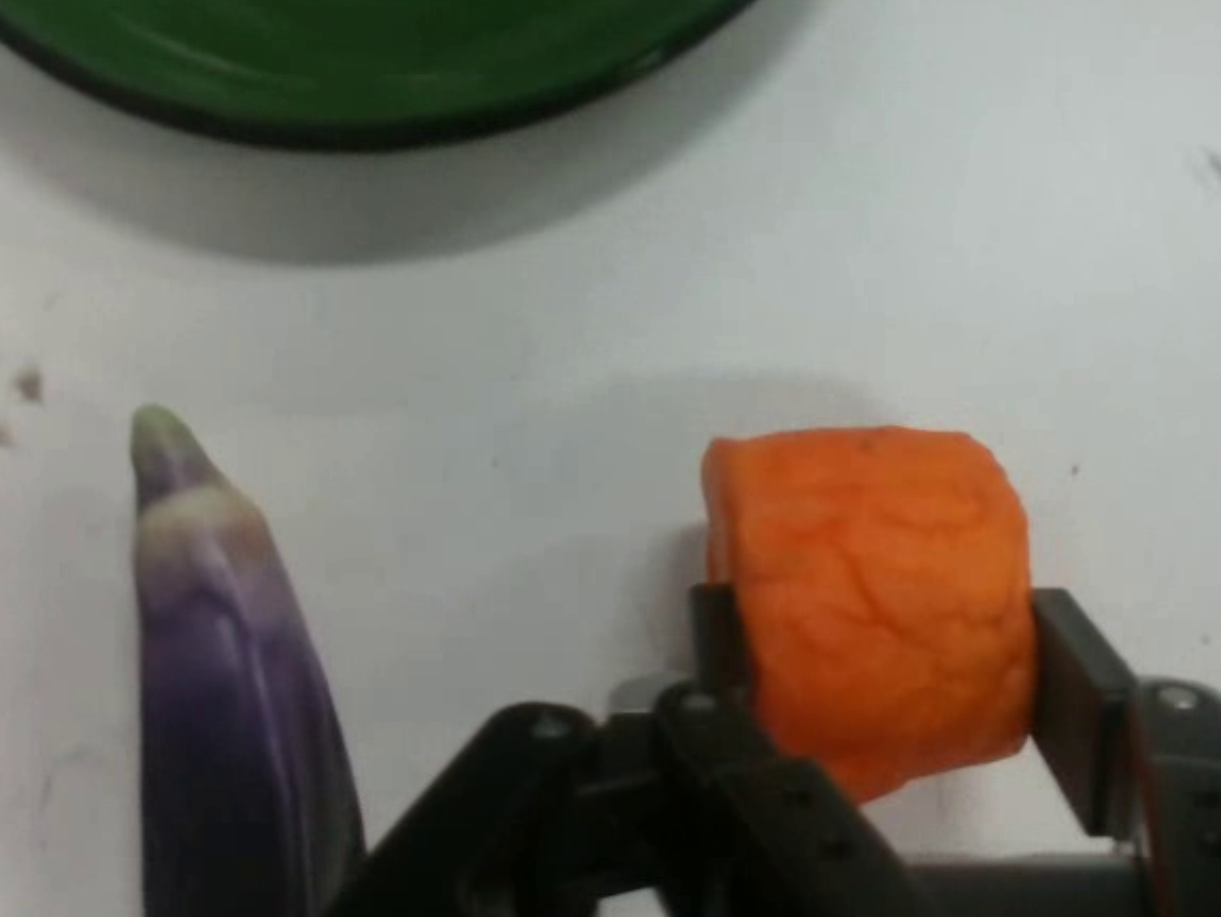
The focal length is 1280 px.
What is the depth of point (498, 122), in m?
0.24
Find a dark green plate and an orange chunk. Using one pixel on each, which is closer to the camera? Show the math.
Dark green plate: pixel (428, 107), depth: about 24.0 cm
Orange chunk: pixel (877, 594), depth: about 16.8 cm
Compare the depths: 16.8 < 24.0
Answer: orange chunk
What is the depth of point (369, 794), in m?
0.24
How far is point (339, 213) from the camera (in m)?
0.27
